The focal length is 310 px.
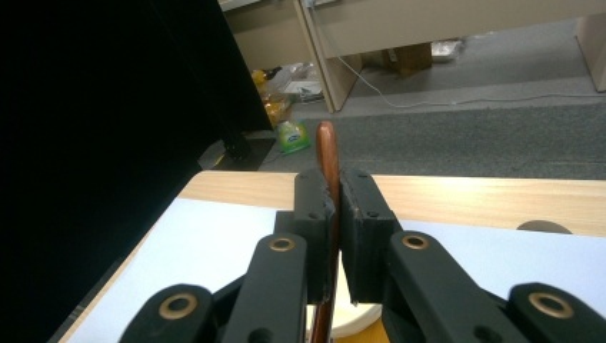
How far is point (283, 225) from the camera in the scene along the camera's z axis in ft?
0.28

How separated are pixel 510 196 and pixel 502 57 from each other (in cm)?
167.3

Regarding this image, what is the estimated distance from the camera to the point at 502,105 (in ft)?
4.53

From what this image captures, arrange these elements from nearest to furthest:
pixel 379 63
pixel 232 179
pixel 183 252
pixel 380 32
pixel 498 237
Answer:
pixel 498 237 → pixel 183 252 → pixel 232 179 → pixel 380 32 → pixel 379 63

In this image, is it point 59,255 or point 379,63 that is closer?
point 59,255

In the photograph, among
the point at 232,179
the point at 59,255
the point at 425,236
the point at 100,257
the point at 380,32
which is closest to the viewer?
the point at 425,236

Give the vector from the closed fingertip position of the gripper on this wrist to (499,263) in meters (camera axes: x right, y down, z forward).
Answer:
(0.171, 0.075, 0.169)

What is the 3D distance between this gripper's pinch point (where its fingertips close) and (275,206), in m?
0.36

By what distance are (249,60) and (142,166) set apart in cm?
87.6

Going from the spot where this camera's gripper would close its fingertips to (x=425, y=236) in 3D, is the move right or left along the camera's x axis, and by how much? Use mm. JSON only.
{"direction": "right", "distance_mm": 20}

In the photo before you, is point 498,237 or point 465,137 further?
point 465,137

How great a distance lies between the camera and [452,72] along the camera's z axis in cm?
170.4

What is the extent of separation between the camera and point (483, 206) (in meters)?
0.35

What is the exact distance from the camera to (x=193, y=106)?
159.3 centimetres

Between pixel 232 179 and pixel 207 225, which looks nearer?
pixel 207 225

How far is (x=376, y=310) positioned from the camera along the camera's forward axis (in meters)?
0.23

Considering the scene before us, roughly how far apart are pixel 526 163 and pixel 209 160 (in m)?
1.45

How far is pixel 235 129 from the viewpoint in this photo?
64.36 inches

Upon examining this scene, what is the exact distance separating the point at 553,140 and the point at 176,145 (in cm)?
159.9

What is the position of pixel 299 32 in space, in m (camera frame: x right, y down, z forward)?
(-0.013, -0.712, 1.565)

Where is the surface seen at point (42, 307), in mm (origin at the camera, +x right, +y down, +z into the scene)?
(-893, 464, 1059)

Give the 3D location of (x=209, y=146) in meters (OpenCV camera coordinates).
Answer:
(-0.512, -0.146, 1.717)

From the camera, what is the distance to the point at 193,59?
1.38 metres

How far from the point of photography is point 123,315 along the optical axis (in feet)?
1.27

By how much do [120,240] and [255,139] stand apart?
86.6 cm

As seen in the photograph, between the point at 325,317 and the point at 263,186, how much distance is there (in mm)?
424

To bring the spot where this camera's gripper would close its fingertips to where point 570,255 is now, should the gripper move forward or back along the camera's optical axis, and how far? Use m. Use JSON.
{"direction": "forward", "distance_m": 0.154}
